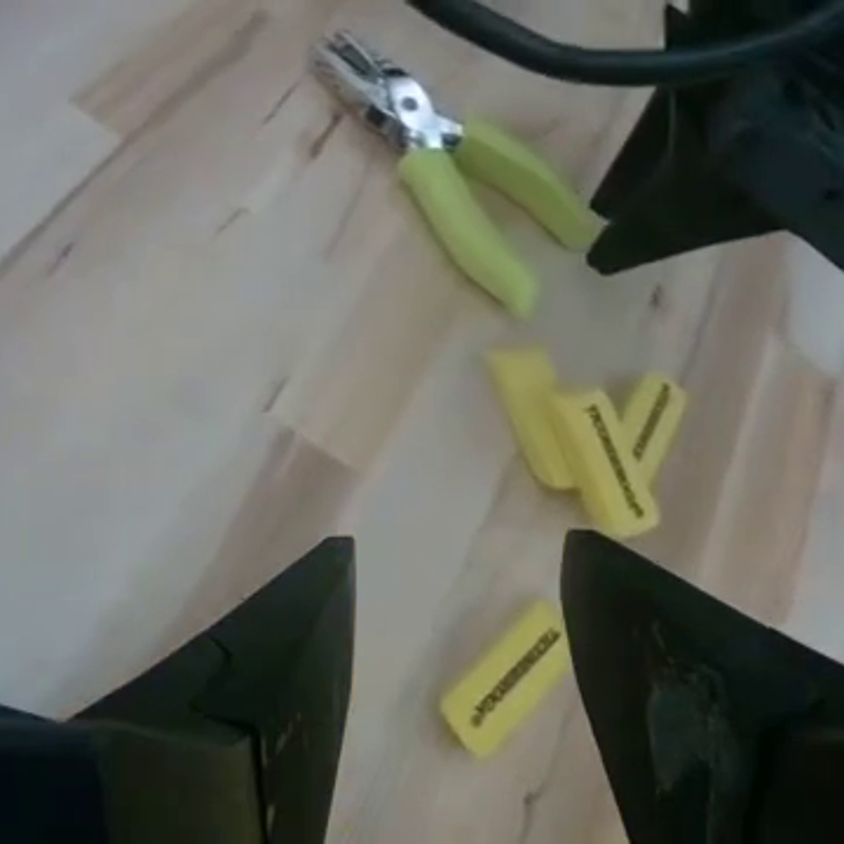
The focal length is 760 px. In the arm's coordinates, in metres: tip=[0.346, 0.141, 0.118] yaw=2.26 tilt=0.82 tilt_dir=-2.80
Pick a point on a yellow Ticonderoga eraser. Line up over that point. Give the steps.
Yellow Ticonderoga eraser: at (495, 695)
Where the gripper would land: (282, 662)
Error right in the image ≈ 0.065 m
Error up in the image ≈ -0.009 m
Image right, in the arm's axes = (cos(yaw), sin(yaw)) = (cos(2.26), sin(2.26)) = (-0.636, 0.772)
Image up, in the arm's axes = (-sin(yaw), cos(yaw)) = (-0.772, -0.636)
Move = error right · image right + error up · image up = 0.065 · (-0.636, 0.772) + (-0.009) · (-0.772, -0.636) = (-0.034, 0.056) m
Target = tip + move = (0.346, 0.141) + (-0.034, 0.056) = (0.312, 0.197) m
Length of the move = √((-0.034)² + 0.056²) = 0.066 m
Already lined up (within 0.02 m)? 0.066 ≥ 0.02, so no
